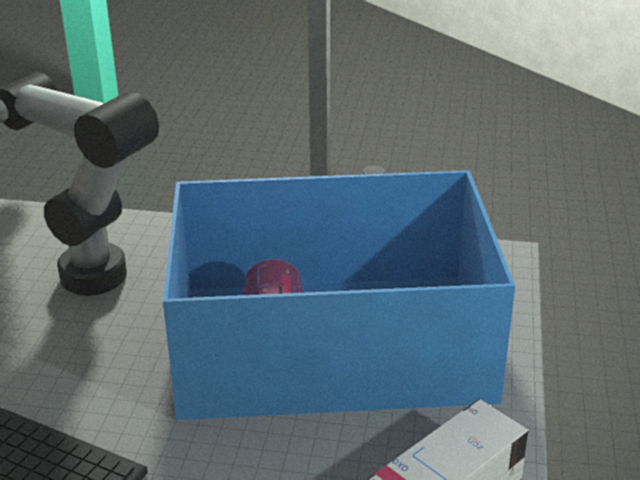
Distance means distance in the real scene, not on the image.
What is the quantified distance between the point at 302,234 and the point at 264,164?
2.141m

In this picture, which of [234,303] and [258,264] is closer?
[234,303]

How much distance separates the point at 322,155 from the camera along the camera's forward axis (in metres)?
3.058

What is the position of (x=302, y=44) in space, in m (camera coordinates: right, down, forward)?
(-0.077, -0.865, 4.374)

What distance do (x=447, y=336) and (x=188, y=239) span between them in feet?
1.296

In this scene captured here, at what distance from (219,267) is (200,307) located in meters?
0.283

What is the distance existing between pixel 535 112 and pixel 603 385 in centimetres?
157.1

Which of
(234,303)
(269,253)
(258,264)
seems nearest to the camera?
(234,303)

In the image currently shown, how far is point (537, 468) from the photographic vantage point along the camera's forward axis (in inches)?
42.33

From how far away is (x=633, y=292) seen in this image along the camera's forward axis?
9.135 feet

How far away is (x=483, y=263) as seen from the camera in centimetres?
120.6

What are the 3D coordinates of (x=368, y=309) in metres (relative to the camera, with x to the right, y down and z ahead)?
(0.053, 0.076, 1.075)

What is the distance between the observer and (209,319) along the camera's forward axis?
1.068 metres

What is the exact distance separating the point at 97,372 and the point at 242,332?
24.0 cm

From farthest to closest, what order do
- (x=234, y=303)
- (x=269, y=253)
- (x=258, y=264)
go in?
(x=269, y=253) > (x=258, y=264) > (x=234, y=303)

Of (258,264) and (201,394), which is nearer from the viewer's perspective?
(201,394)

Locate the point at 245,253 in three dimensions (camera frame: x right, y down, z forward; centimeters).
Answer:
(-10.0, 1.8, 133.0)

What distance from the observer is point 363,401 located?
3.760 ft

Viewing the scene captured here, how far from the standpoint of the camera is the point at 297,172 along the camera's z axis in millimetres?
3389

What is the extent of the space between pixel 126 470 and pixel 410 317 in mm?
347

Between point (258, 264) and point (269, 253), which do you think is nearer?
point (258, 264)

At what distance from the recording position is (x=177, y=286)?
1.176m

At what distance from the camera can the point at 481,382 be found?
114.2 centimetres
